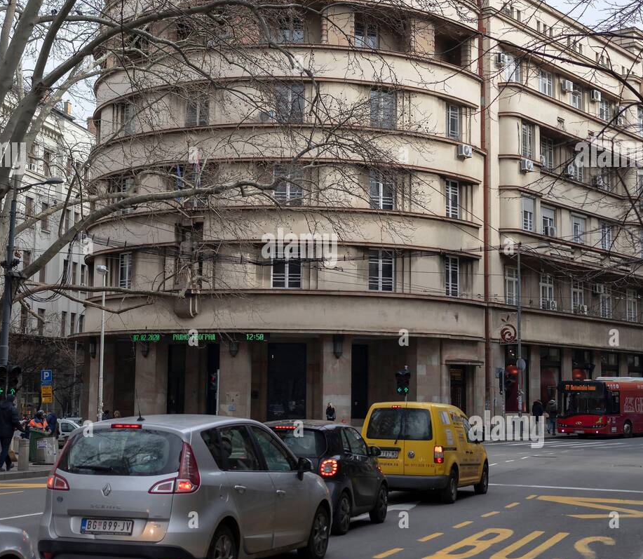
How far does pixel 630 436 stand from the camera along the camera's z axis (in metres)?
55.4

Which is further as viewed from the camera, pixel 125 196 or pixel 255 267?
pixel 255 267

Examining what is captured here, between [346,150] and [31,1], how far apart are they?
7.62 m

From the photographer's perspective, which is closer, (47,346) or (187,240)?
(187,240)

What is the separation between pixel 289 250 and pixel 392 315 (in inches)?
230

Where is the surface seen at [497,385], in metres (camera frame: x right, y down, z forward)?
(9.20, 5.54, 54.15)

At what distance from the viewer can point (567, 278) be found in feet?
192

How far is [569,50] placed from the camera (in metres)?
13.2

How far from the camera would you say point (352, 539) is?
1380 centimetres

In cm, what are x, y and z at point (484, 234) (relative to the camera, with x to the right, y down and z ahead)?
(856, -236, 5448)

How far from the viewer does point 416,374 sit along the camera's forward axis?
49.4 m

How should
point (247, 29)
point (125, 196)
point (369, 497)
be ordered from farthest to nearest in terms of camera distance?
point (125, 196) > point (247, 29) > point (369, 497)

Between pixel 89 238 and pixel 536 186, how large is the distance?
2412cm

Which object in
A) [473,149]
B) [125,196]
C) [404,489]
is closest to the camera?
[404,489]

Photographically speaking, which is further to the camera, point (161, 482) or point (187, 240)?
point (187, 240)

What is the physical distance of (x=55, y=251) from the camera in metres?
27.0

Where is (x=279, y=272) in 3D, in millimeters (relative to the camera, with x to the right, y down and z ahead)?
(-1942, -323, 47532)

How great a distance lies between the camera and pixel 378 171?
2103 cm

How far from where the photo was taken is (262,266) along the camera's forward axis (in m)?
47.9

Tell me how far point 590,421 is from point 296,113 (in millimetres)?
33664

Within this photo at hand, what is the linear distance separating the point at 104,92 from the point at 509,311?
24179 mm

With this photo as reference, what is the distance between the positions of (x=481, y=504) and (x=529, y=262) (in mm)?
39977

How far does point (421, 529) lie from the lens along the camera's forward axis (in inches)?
589
